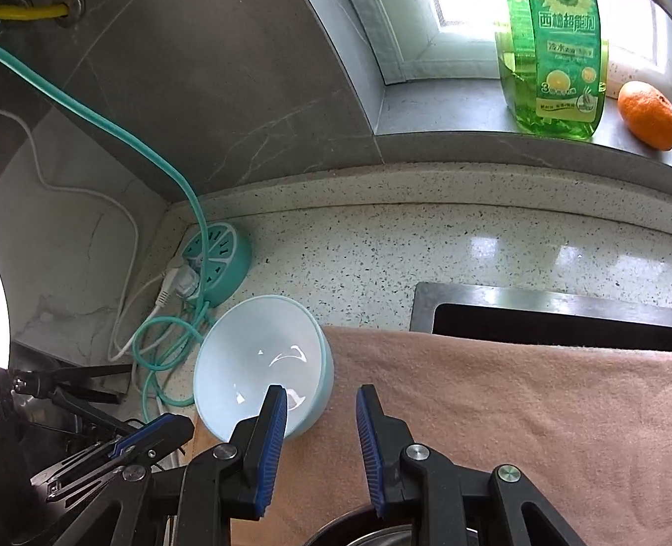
- lens-to-spot at (324, 60) distance: 20.6 centimetres.
- lens-to-spot at (292, 423) distance: 16.2 centimetres.
- lens-to-spot at (445, 428) distance: 17.8 centimetres.
- lens-to-spot at (372, 249) distance: 31.5 centimetres.
- lens-to-spot at (361, 345) distance: 23.1 centimetres.
- lens-to-spot at (448, 170) distance: 26.9 centimetres.
- camera range to the spot at (172, 345): 31.6 centimetres.
- straight-line distance the spot at (361, 345) to the spot at (172, 345): 23.0 centimetres.
